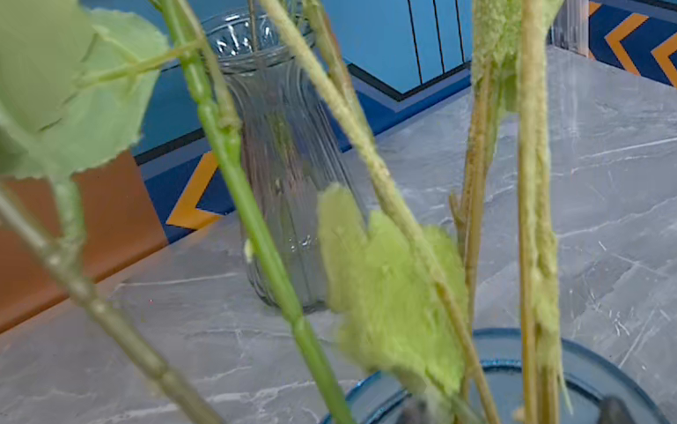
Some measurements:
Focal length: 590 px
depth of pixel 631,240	0.486m
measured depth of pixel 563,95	0.695m
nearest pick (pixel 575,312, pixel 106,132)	Pixel 106,132
